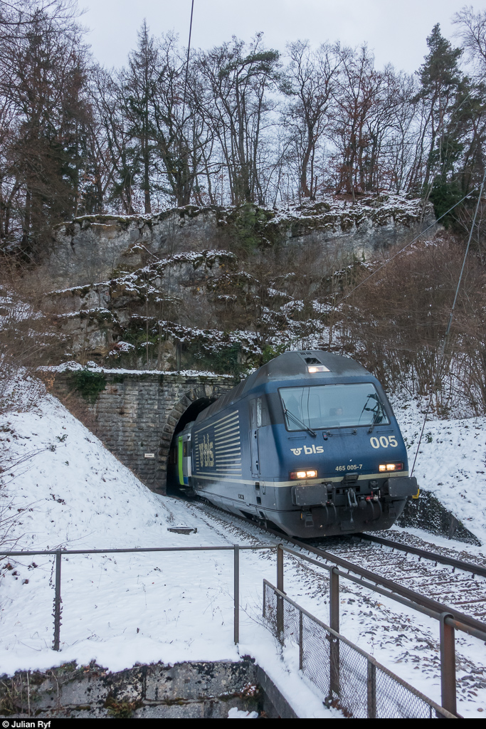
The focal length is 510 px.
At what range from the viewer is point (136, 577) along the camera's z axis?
7.75m

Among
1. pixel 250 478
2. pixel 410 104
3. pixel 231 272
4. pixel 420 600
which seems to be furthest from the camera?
pixel 410 104

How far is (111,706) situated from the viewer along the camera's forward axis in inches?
195

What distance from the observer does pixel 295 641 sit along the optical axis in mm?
4793

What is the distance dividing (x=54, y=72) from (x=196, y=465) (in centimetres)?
1158

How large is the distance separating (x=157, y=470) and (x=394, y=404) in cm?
952

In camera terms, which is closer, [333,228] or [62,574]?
[62,574]

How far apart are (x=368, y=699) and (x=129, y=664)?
2715 millimetres

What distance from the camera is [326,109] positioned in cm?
3678

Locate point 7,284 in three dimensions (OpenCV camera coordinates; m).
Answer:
(-7.16, -2.43, 15.38)

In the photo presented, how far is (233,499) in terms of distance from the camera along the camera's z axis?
11375 millimetres

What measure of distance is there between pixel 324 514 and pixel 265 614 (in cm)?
256

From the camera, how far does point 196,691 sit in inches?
195

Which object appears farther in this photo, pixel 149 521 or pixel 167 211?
pixel 167 211

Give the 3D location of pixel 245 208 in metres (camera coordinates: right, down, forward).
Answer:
(0.14, -9.96, 32.44)

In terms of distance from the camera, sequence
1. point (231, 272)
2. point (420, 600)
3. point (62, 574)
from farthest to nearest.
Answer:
point (231, 272) > point (62, 574) > point (420, 600)

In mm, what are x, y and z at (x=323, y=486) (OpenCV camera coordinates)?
(1230, 1867, 7746)

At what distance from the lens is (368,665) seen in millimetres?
3275

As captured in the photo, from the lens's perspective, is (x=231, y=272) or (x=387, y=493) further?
(x=231, y=272)

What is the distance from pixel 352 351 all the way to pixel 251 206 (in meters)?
16.4

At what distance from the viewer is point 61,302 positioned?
25484 mm

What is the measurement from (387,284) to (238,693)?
15908 mm

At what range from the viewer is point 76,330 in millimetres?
23422
